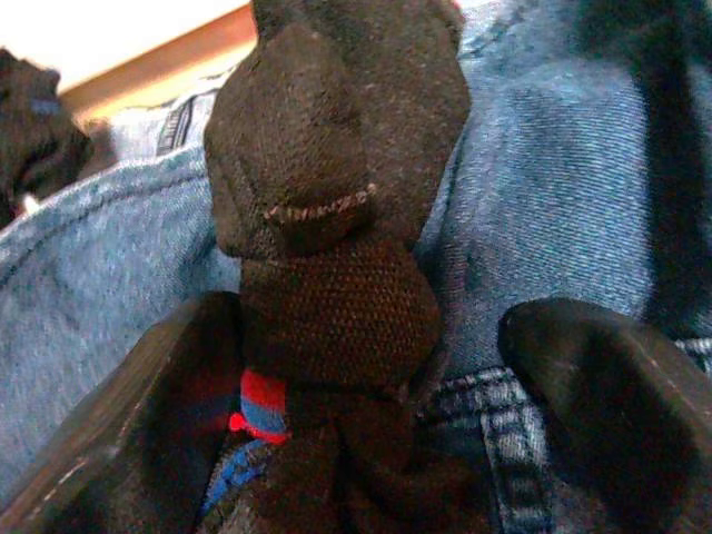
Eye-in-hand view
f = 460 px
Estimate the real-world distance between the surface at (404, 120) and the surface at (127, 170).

7.4 centimetres

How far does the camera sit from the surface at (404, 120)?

8.6 centimetres

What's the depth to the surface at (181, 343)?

7.0 centimetres

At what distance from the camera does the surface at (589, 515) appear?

7.8 centimetres

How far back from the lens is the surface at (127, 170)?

11.5 centimetres

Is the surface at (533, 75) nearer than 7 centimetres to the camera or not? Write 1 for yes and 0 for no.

0

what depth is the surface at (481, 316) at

9.9 centimetres

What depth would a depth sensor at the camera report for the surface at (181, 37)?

29.2 centimetres

